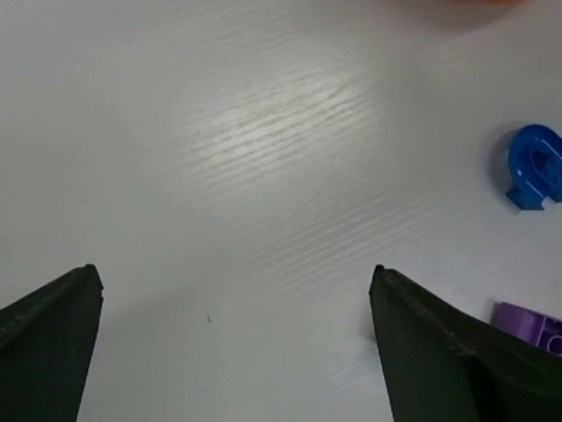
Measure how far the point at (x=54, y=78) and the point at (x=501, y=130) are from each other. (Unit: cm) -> I get 25.7cm.
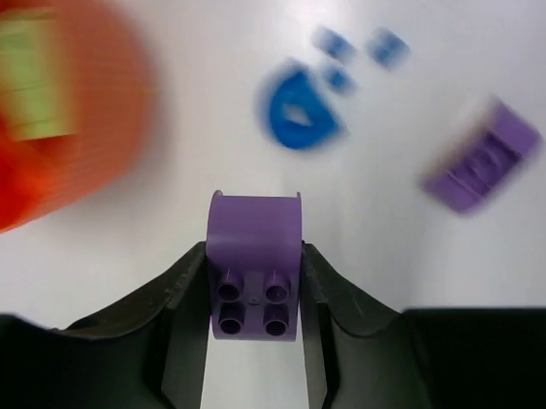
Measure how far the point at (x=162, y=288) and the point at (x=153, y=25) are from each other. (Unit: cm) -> I get 21.6cm.
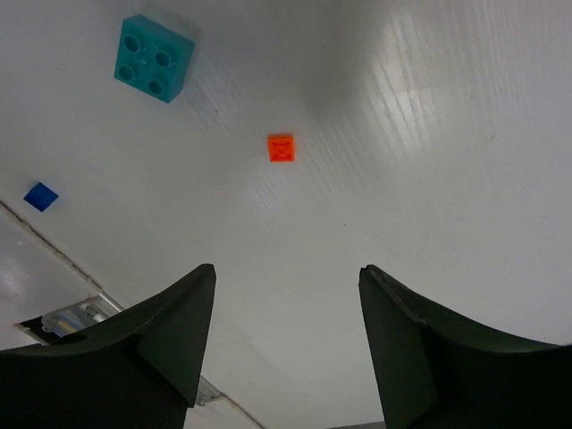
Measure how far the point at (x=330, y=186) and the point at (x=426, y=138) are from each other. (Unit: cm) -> I get 6.7cm.
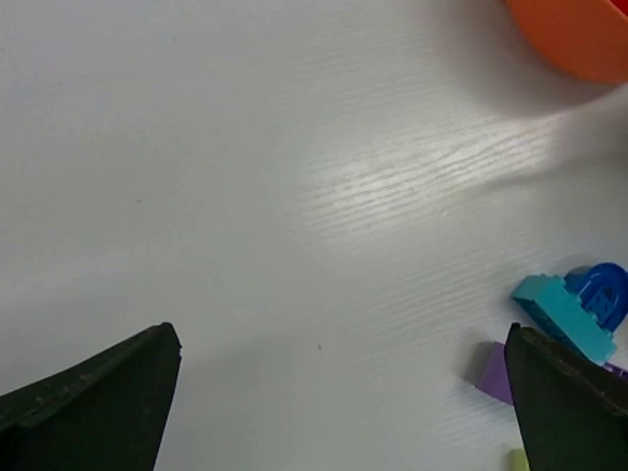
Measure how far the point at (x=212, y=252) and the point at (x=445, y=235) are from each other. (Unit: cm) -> I get 14.2cm.
